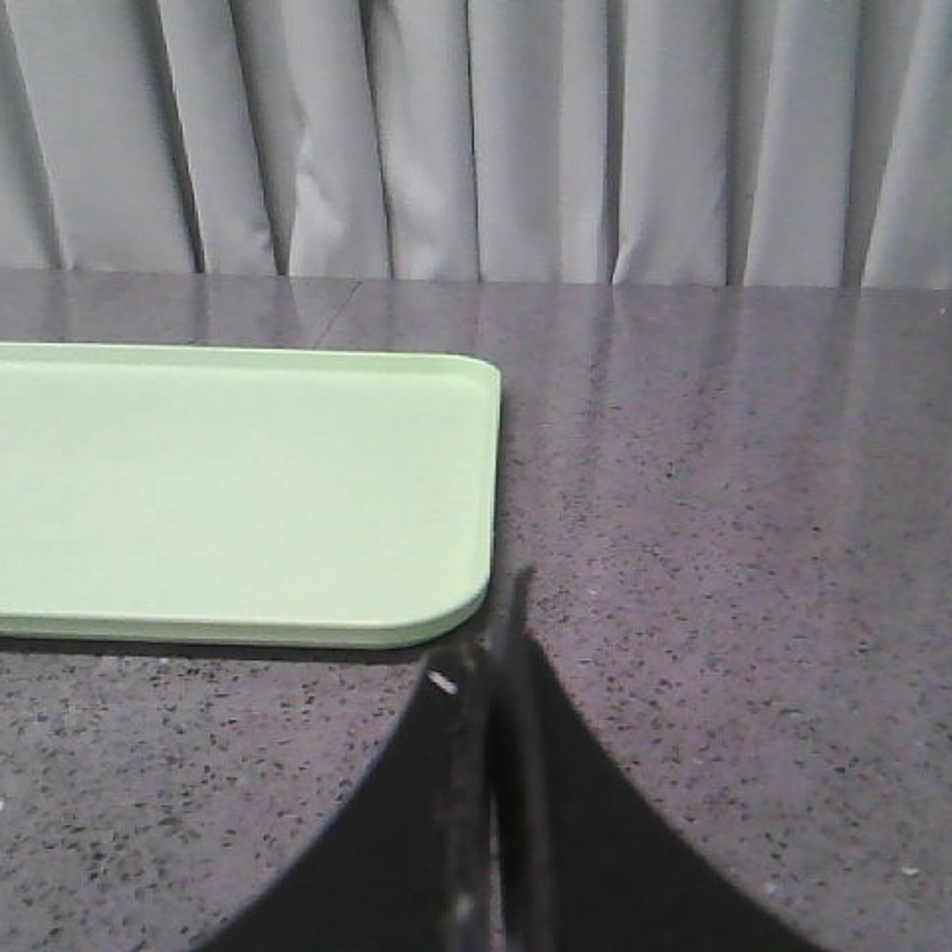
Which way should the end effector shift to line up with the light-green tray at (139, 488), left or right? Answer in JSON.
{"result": "left"}
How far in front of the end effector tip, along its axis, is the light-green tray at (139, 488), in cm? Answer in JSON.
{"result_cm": 25.8}
